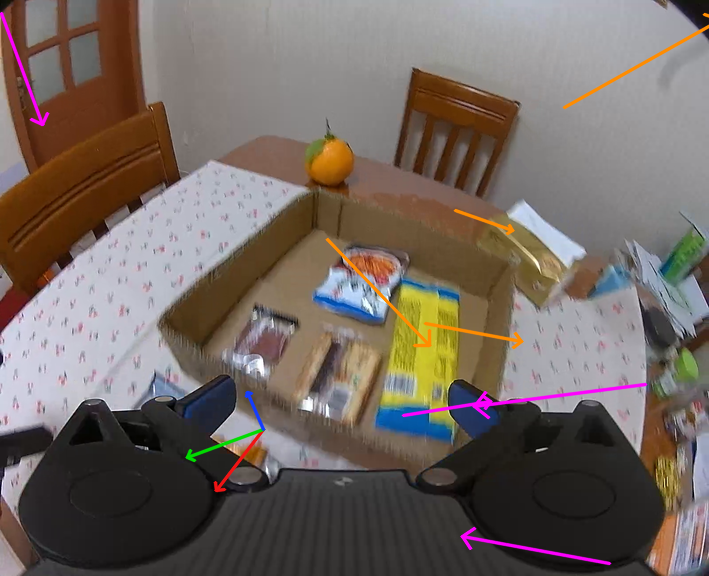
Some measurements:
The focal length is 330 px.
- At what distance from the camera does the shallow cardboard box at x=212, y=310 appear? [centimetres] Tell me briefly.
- Looks like 28.4 centimetres.
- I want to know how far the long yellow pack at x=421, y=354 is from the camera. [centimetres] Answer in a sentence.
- It's about 28.5 centimetres away.
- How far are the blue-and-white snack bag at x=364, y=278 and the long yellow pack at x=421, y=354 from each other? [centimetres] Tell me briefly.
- Around 10.9 centimetres.
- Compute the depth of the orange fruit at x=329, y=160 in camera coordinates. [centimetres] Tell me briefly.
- Depth: 47.4 centimetres.
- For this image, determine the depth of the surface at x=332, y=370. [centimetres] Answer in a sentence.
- That's 26.5 centimetres.
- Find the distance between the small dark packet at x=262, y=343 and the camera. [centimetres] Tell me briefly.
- 29.4 centimetres or so.
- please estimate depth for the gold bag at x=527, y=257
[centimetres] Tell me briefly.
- Somewhere near 37.4 centimetres.
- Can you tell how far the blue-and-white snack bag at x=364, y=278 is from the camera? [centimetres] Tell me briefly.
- Roughly 35.2 centimetres.
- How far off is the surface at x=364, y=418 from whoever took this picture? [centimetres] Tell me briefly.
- Looks like 25.1 centimetres.
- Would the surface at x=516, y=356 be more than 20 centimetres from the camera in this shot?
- Yep.
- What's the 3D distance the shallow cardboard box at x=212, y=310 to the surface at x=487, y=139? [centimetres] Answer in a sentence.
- That's roughly 107.6 centimetres.
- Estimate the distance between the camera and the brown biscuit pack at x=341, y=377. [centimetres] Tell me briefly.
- Looks like 26.2 centimetres.
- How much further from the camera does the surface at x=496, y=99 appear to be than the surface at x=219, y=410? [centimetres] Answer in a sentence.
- It's 72.9 centimetres deeper.
